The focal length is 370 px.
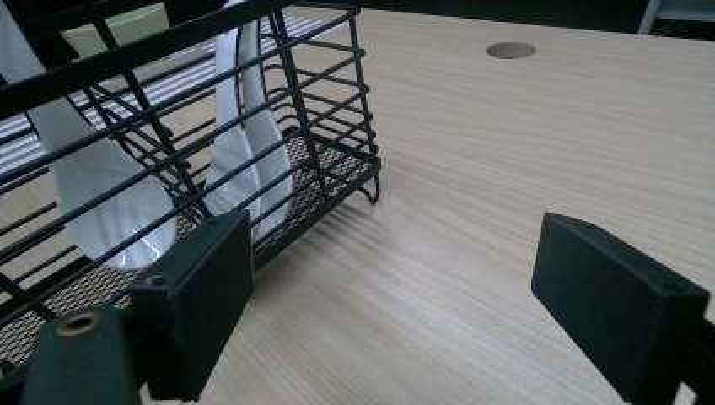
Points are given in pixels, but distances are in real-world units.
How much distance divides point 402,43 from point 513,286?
356 millimetres

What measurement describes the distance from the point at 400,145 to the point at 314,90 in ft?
0.47

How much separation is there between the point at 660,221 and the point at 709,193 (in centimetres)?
3.9

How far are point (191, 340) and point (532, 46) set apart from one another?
0.43 meters

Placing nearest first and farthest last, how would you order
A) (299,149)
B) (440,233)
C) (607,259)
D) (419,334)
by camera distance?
(607,259) → (419,334) → (440,233) → (299,149)

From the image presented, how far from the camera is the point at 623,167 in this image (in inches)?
8.94

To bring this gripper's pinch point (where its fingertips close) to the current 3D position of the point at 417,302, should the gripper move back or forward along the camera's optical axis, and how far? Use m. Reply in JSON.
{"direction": "forward", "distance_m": 0.065}

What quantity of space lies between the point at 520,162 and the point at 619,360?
7.65 inches

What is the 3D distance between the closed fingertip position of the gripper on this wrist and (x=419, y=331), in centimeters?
7.7

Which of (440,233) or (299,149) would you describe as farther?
(299,149)

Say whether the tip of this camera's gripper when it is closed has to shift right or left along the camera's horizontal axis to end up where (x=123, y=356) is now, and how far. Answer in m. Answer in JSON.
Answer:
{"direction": "left", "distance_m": 0.039}

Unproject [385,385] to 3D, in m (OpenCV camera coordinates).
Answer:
(0.012, 0.076, 0.151)

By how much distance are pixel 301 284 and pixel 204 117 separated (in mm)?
241

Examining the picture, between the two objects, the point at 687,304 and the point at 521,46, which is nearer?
the point at 687,304

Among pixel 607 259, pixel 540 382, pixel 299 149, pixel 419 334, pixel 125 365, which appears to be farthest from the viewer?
pixel 299 149

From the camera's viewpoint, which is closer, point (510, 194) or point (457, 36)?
point (510, 194)

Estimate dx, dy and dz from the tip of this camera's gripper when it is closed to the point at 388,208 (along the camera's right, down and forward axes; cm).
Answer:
(1.1, -0.3, 11.7)

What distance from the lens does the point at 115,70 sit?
0.11 m

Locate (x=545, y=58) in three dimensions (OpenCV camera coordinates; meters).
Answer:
(0.186, -0.142, 0.360)

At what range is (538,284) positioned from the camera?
3.69 inches

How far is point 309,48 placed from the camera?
475mm

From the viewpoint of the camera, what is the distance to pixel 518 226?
20.4cm

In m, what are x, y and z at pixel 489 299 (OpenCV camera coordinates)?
(0.063, 0.046, 0.173)

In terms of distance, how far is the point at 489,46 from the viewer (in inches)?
15.77

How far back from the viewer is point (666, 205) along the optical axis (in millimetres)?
200

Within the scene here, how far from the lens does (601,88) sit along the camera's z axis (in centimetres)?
30.3

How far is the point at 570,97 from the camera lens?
299 millimetres
